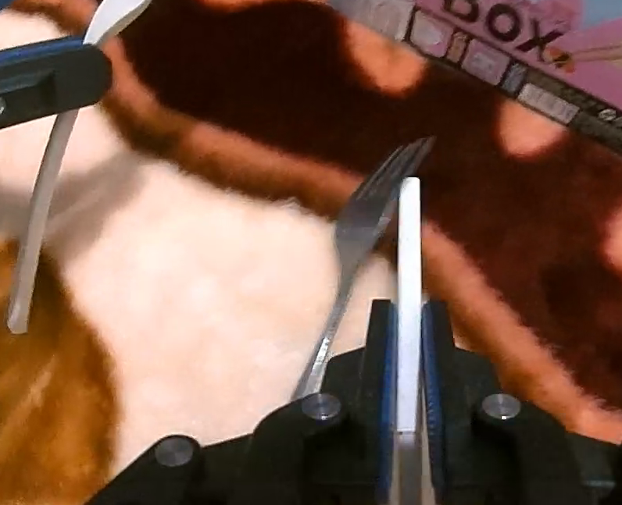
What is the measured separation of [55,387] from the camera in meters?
0.152

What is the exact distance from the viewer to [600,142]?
185mm

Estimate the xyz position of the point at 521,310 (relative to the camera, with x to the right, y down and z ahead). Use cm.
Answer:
(7.1, 2.1, 15.3)

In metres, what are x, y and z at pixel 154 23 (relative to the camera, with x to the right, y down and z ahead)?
(-0.087, -0.114, 0.220)

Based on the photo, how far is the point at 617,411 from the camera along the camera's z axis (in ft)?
0.442

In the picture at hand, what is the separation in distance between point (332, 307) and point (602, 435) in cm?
10.3

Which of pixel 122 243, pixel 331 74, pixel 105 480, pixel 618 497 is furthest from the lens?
pixel 331 74

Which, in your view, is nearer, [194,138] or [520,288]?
[520,288]

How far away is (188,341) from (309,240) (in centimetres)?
5.5

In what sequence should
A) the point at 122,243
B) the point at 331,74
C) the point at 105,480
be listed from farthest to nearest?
1. the point at 331,74
2. the point at 122,243
3. the point at 105,480

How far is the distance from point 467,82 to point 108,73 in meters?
0.151

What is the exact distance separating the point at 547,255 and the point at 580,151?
5.7 centimetres

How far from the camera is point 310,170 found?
18.0cm

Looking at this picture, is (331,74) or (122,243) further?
(331,74)

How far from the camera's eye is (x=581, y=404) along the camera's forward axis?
0.450ft

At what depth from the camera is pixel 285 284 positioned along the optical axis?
16.3 centimetres

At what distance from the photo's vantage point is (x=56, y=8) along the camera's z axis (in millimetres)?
236

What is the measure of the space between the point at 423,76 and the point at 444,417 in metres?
0.160

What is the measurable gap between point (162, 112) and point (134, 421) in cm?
12.6

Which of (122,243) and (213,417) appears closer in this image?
(213,417)

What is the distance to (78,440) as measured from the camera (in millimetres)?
145

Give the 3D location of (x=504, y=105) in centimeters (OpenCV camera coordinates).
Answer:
(8.4, -6.4, 19.0)

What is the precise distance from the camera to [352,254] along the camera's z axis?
0.164 meters
